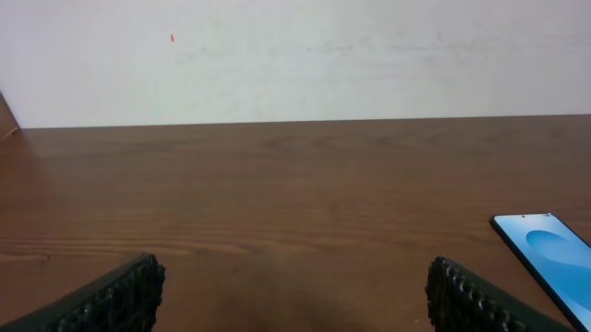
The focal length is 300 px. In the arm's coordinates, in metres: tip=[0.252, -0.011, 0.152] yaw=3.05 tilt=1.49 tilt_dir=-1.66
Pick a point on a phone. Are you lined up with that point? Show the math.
Phone: at (552, 252)
Where the gripper would land if lowered straight down: below the picture
Offset right in the picture ≈ 0.256 m
Offset up in the picture ≈ 0.149 m
Picture right, in the arm's axes = (cos(yaw), sin(yaw)) = (cos(3.05), sin(3.05)) = (-0.996, 0.091)
Picture up, in the arm's axes = (-sin(yaw), cos(yaw)) = (-0.091, -0.996)
Move = offset right × picture right + offset up × picture up = 0.256 × (-0.996, 0.091) + 0.149 × (-0.091, -0.996) = (-0.269, -0.125) m
Goal = tip + move = (0.252, -0.011) + (-0.269, -0.125) = (-0.017, -0.136) m
Length of the move = √((-0.269)² + (-0.125)²) = 0.297 m
Lined up (within 0.02 m)? 0.297 ≥ 0.02, so no
